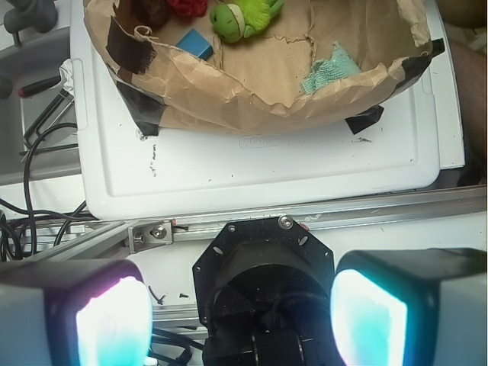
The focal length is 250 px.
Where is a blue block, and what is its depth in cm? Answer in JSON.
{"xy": [194, 43], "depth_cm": 26.8}
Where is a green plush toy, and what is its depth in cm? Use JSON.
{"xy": [245, 18], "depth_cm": 25.2}
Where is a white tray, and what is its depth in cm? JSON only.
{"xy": [178, 171], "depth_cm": 30.9}
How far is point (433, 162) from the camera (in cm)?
29.1
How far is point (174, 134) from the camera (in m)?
0.31
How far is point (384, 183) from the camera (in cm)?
29.2
